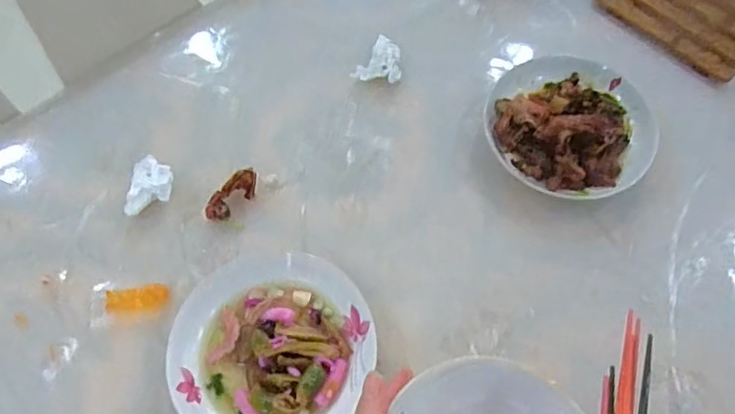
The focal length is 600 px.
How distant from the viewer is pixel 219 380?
19.81 inches

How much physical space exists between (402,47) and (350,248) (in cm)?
24.5

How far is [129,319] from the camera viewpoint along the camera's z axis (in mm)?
533

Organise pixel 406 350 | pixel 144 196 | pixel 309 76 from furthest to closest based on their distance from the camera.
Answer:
1. pixel 309 76
2. pixel 144 196
3. pixel 406 350

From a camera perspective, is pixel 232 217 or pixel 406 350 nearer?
pixel 406 350

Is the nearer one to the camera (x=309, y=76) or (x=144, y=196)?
(x=144, y=196)

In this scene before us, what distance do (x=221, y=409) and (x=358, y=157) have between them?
0.275 m

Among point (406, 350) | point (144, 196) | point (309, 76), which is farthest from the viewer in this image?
point (309, 76)

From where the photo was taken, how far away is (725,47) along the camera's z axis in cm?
65.7

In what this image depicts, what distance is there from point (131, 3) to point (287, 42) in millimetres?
207

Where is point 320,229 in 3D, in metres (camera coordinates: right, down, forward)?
(-0.045, 0.021, 0.577)

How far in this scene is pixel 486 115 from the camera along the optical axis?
1.973 feet

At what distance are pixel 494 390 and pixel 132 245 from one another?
36.5 cm

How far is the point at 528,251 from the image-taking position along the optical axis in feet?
1.865

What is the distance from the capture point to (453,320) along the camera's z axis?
0.536 m

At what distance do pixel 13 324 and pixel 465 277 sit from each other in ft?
1.357

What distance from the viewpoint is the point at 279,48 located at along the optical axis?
675 mm

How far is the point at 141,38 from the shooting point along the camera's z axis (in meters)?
0.751

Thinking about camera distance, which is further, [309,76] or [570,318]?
[309,76]

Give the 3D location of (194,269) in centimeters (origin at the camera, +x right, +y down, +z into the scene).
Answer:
(-16.1, 5.8, 55.6)

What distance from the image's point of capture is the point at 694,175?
1.955 ft

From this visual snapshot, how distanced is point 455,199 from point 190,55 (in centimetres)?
34.0

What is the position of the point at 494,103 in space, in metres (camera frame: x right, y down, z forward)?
(0.128, -0.104, 0.605)
